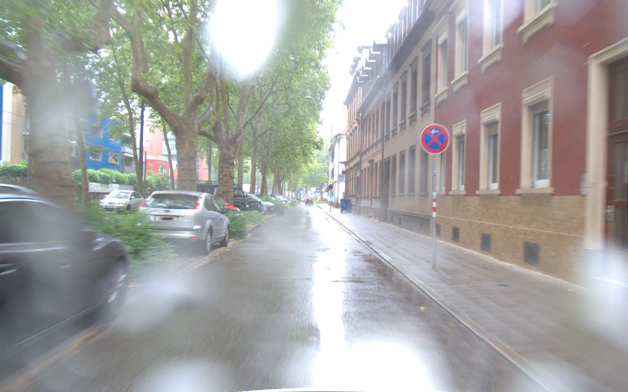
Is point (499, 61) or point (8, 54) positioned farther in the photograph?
point (499, 61)

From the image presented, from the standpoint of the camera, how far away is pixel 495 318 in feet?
21.3

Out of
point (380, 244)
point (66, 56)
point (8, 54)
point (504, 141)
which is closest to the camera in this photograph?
point (66, 56)

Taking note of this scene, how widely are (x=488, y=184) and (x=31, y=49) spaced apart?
10.5 meters

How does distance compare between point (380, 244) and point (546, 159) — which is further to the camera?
point (380, 244)

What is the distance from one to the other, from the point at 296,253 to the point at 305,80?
30.8 m

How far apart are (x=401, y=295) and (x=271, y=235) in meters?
11.8

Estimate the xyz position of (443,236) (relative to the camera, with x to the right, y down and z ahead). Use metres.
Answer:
(4.06, 1.36, 17.25)

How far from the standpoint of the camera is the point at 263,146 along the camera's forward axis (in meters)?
57.5

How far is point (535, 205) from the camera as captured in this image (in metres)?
10.5

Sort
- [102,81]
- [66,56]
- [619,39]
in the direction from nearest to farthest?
[619,39] → [66,56] → [102,81]

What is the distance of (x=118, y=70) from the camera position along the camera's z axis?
33.5 meters

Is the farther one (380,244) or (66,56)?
(380,244)

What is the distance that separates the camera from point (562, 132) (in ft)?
30.8

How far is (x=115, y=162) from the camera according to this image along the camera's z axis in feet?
231

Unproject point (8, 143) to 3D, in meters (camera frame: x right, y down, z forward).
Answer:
(-29.33, -4.44, 49.78)

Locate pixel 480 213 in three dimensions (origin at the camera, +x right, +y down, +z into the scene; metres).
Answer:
(4.18, 0.51, 13.65)

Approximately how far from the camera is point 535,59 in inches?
415

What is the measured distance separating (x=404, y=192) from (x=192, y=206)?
46.1 ft

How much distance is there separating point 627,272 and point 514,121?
4.59 meters

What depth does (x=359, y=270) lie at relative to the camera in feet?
35.2

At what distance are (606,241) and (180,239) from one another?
867 centimetres

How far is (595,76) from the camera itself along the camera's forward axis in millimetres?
8315
